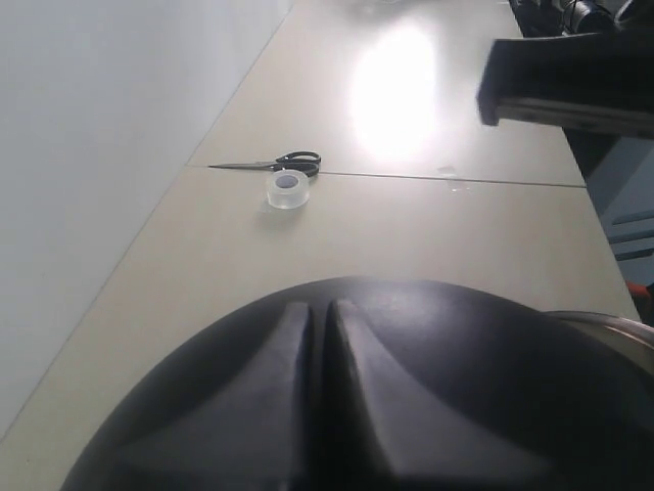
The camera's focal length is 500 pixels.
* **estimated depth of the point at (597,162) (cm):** 143.5
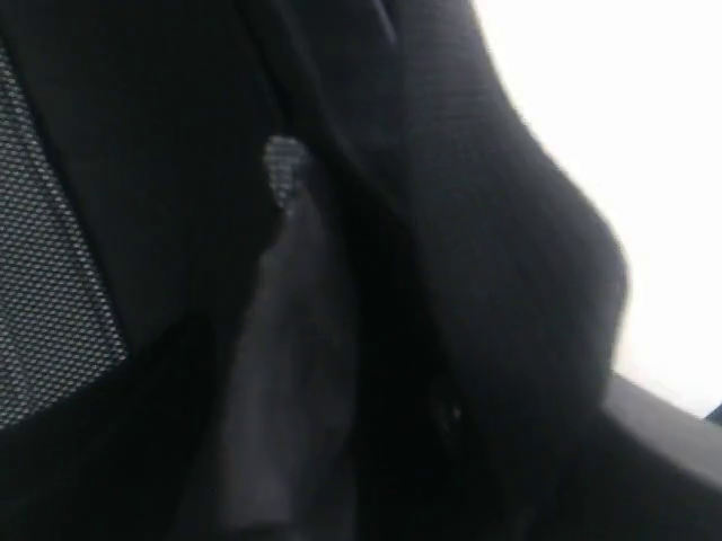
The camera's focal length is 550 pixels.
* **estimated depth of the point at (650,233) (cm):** 24.0
